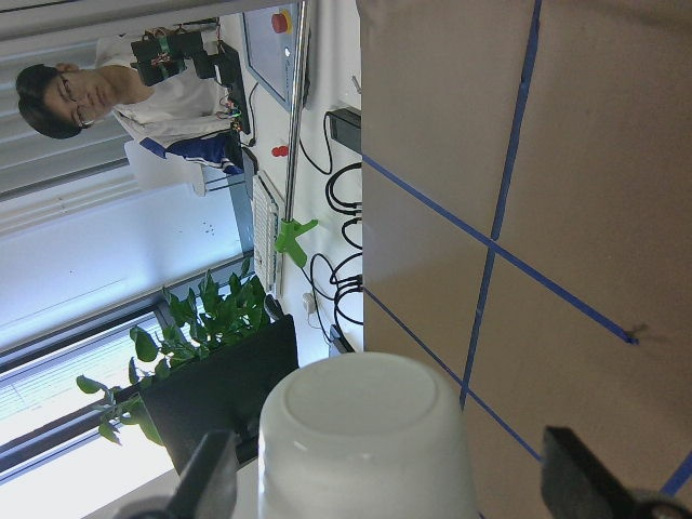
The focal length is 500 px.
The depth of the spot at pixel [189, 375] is 36.6 in.
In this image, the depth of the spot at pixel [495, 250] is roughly 20.5 in.
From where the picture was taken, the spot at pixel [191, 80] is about 58.2 in away.
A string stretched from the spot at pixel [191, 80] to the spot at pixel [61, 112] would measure 14.4 in.
